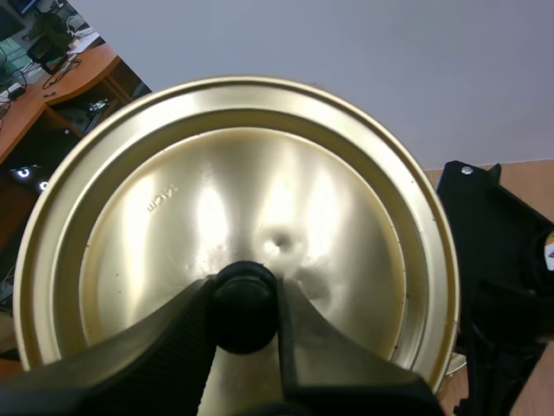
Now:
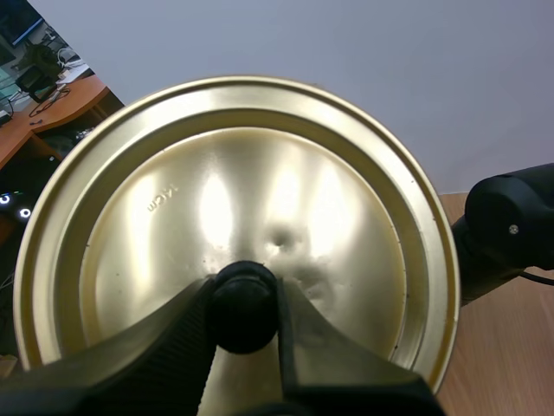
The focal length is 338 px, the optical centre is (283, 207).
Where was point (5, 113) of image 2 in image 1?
[19, 85]
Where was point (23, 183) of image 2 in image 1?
[41, 156]
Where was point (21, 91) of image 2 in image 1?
[32, 62]
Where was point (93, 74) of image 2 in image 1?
[103, 42]
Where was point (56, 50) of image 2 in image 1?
[65, 18]
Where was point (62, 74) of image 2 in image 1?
[72, 43]
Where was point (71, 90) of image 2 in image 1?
[82, 60]
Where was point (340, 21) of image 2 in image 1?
out of view
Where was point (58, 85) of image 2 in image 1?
[69, 55]
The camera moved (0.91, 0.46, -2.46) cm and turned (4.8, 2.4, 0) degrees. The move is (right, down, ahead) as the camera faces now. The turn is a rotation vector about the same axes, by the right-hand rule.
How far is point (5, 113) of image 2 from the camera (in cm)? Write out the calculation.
Same point in image 1: (19, 85)
Lens distortion: small
With the camera's turn undone = (19, 85) rotated by (-4.8, -2.4, 0) degrees = (3, 113)
Disparity in x = 3 - 5 = -2 px, too small to triangulate
Estimated depth ~ 227.5 cm
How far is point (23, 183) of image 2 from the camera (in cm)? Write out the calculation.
Same point in image 1: (41, 156)
Lens distortion: small
With the camera's turn undone = (41, 156) rotated by (-4.8, -2.4, 0) degrees = (21, 184)
Disparity in x = 21 - 23 = -2 px, too small to triangulate
Estimated depth ~ 215.8 cm
